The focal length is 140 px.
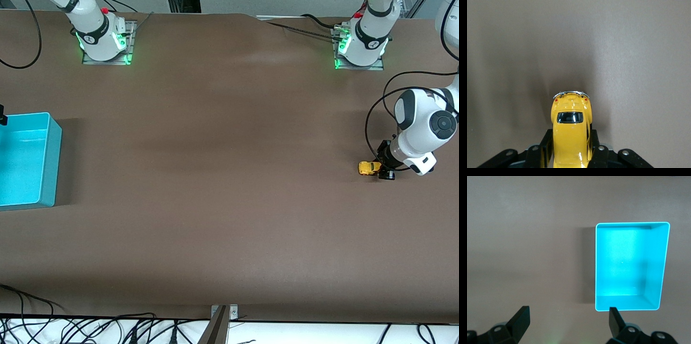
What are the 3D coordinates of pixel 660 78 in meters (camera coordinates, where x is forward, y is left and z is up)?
(0.155, -0.093, 0.008)

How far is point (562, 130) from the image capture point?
0.128 metres

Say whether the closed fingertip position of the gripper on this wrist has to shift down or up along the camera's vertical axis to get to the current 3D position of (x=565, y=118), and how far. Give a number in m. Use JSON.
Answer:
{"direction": "up", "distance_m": 0.031}

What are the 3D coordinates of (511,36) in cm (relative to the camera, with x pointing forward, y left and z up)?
(15.3, 7.7, 5.6)

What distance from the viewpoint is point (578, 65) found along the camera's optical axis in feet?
0.511

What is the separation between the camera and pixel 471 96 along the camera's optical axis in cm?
16.4

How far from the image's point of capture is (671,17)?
0.480 feet

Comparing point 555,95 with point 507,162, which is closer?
point 507,162

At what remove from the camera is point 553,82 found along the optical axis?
159 mm

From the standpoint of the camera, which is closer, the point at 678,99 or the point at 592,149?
the point at 592,149

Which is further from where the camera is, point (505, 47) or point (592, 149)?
point (505, 47)

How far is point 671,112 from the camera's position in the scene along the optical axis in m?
0.161

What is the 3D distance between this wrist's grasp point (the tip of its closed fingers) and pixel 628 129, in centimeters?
7.0

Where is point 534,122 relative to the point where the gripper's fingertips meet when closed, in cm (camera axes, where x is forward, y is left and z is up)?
(0.2, 4.6, 1.7)

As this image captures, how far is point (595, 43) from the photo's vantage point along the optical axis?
152mm

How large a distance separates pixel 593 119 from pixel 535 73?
88 millimetres

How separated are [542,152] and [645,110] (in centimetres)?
12.2

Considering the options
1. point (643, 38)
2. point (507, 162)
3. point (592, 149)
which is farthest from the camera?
point (643, 38)

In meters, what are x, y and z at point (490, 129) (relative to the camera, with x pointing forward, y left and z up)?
(0.169, 0.113, -0.056)

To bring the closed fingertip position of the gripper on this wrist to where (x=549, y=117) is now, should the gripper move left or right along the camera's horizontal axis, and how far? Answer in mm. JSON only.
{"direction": "left", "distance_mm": 27}

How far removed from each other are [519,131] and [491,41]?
11.2 cm

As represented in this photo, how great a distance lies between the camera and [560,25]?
0.492 feet

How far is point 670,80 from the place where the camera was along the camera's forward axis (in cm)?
15.6

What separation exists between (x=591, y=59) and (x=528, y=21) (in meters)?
0.082

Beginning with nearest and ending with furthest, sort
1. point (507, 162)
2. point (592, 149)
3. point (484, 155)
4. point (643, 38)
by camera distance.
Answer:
1. point (507, 162)
2. point (592, 149)
3. point (643, 38)
4. point (484, 155)

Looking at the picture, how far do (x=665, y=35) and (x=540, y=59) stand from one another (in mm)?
142
